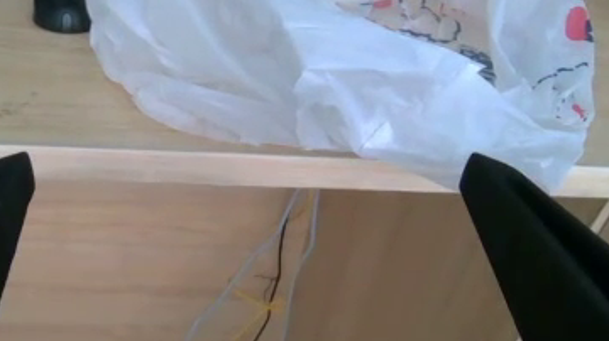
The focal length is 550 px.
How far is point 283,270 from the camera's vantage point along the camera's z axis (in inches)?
36.76

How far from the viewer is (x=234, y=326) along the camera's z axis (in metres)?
1.010

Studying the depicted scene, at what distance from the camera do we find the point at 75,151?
0.797 ft

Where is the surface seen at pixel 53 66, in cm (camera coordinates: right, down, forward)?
(-14.8, -6.2, 30.6)

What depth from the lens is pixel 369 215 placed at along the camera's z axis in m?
0.674

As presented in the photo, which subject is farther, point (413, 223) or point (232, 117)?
point (413, 223)

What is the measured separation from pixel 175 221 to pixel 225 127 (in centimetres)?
63.1

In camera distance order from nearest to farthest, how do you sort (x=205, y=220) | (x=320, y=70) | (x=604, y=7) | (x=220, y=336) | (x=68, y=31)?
(x=320, y=70) < (x=68, y=31) < (x=604, y=7) < (x=205, y=220) < (x=220, y=336)

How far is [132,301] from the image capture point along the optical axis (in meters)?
0.957

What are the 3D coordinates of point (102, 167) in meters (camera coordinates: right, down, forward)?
(-0.096, -0.001, 0.248)

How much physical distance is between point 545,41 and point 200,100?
0.693 feet

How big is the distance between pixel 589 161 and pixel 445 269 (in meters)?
0.229

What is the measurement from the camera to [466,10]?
1.420 feet

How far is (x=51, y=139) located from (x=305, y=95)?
139mm

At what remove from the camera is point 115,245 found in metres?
0.872

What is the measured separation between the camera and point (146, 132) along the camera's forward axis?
0.860ft

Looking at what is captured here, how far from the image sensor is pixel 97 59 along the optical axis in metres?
0.320

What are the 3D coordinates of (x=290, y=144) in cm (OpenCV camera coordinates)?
(-0.8, -1.2, 26.6)

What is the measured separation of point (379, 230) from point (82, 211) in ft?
1.537

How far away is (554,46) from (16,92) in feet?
1.015

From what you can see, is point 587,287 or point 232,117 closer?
point 587,287

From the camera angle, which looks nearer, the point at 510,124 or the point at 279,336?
the point at 510,124

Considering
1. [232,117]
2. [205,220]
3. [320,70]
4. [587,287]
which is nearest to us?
[587,287]
